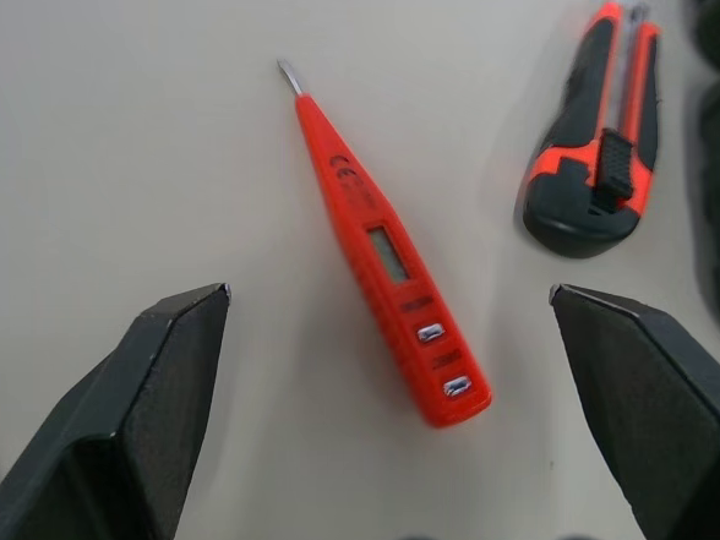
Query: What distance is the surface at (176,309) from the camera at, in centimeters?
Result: 7.7cm.
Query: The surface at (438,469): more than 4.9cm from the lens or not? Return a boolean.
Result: True
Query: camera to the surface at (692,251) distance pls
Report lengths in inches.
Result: 6.5in.
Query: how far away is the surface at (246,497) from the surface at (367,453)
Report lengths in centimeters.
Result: 2.9cm.
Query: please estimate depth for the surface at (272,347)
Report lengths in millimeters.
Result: 118mm.
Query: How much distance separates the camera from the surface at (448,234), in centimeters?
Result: 14.3cm.
